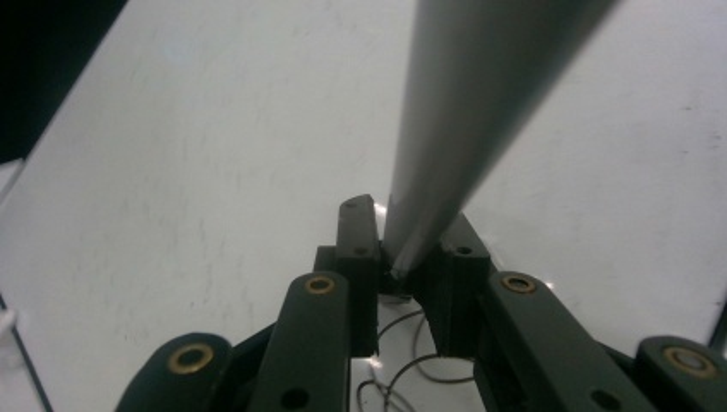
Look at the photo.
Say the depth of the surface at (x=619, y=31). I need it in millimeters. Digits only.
114
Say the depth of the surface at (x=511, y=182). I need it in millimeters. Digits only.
114
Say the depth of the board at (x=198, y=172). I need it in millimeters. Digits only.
188
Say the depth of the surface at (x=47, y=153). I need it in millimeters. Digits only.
280
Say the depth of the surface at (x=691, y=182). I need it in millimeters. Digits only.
94
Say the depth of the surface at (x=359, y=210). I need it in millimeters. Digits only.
99
